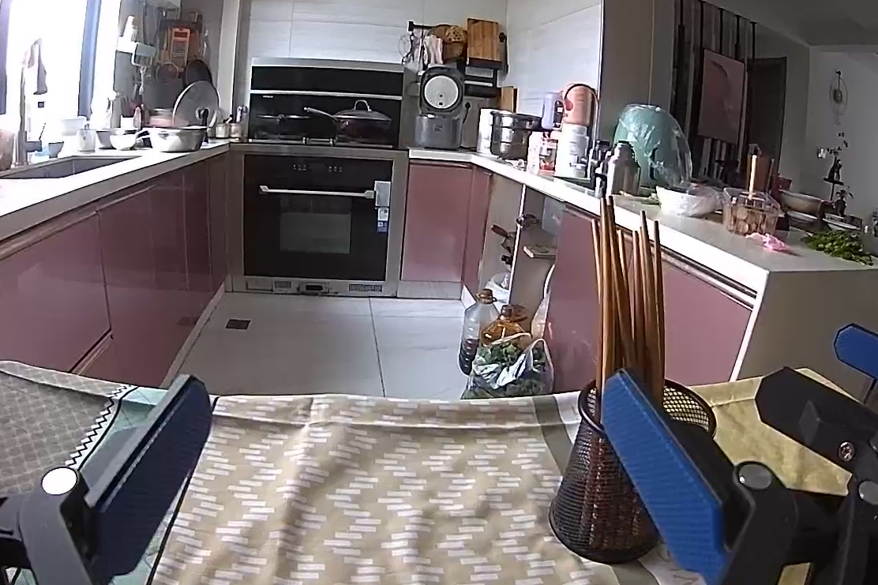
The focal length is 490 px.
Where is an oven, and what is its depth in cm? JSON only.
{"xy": [322, 223], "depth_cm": 246.9}
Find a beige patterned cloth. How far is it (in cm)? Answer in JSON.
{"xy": [369, 527], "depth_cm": 26.9}
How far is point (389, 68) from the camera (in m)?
2.729
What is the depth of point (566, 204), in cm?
143.8
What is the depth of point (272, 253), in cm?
247.2
